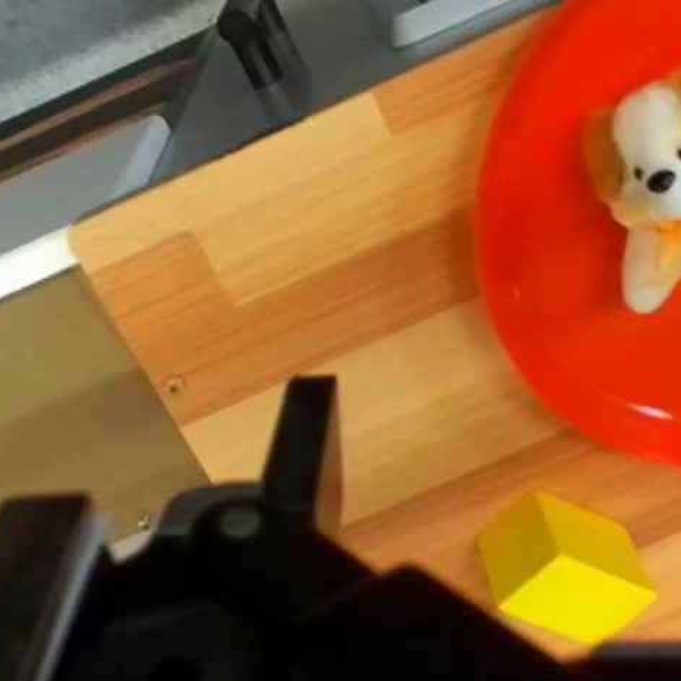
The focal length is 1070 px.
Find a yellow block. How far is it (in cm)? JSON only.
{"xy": [571, 585], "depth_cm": 34.6}
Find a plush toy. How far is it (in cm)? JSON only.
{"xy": [667, 135], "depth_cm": 28.1}
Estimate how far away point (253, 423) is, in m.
0.358
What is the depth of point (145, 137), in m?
0.435
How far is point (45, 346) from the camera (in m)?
0.427
